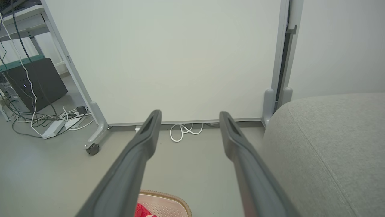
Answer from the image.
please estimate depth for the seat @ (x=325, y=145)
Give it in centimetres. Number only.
25.0
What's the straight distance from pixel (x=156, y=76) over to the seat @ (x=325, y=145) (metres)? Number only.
0.653
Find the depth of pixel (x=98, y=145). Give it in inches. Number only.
32.8
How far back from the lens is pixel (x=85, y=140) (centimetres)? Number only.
93.8
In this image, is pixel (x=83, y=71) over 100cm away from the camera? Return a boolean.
False
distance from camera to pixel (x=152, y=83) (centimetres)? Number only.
73.4
